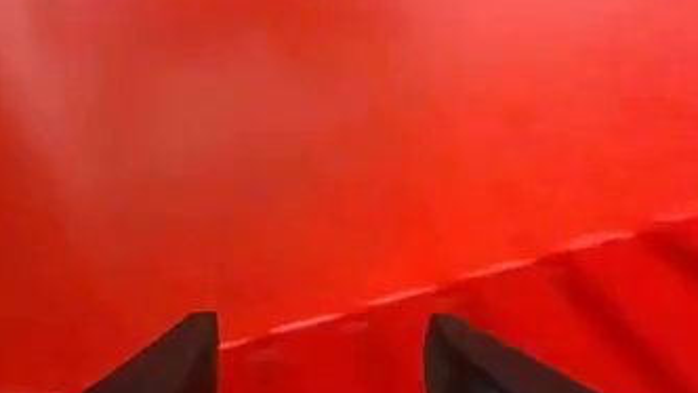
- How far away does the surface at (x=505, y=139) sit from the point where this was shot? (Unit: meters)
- 0.195 m
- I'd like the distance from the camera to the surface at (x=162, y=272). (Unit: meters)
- 0.187 m
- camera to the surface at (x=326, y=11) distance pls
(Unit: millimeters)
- 172 mm
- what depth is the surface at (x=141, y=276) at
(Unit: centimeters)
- 18.6 cm
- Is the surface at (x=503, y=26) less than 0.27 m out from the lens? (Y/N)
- Y
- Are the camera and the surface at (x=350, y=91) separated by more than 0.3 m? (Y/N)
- N
